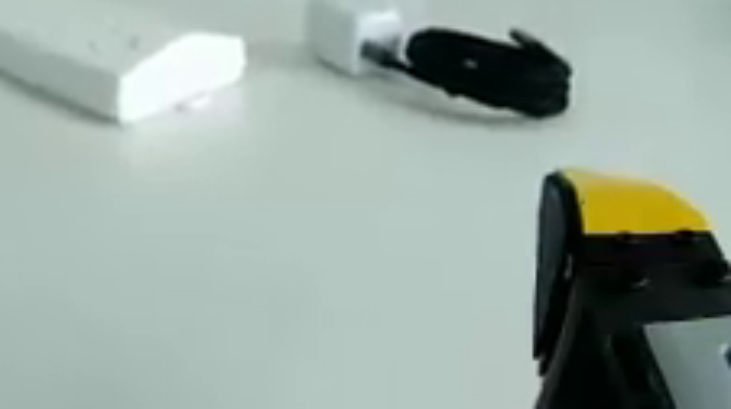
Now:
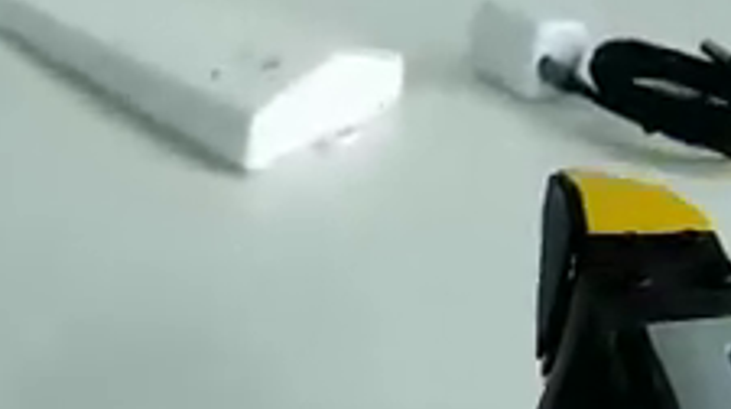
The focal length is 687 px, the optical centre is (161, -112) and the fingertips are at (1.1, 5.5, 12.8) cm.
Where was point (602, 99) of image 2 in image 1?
[415, 72]
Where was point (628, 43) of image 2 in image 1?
[443, 32]
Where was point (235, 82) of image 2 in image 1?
[108, 54]
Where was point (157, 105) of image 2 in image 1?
[48, 79]
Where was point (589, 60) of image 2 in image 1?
[406, 44]
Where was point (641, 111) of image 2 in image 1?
[448, 81]
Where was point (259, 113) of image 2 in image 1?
[126, 75]
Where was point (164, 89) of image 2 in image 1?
[53, 65]
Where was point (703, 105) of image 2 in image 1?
[504, 75]
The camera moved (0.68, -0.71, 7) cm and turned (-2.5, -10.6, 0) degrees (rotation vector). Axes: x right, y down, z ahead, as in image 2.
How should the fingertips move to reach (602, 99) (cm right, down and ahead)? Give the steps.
In image 1: (415, 72)
Lens distortion: too large to triangulate
Depth by eye ≈ 23.4 cm
Right of the camera ≈ 18.4 cm
Down from the camera ≈ 8.8 cm
Offset = (right, down, depth) - fingertips = (18.4, 8.8, 23.4) - (1.1, 5.5, 12.8) = (17.3, 3.3, 10.6) cm
Would the fingertips close on that exact spot? no
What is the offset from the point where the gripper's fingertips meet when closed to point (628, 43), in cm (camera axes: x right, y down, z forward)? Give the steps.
In image 1: (443, 32)
Lens distortion: too large to triangulate
Depth by eye ≈ 26.4 cm
Right of the camera ≈ 22.1 cm
Down from the camera ≈ 7.3 cm
Offset = (right, down, depth) - fingertips = (22.1, 7.3, 26.4) - (1.1, 5.5, 12.8) = (21.0, 1.8, 13.6) cm
Would the fingertips close on that exact spot? no
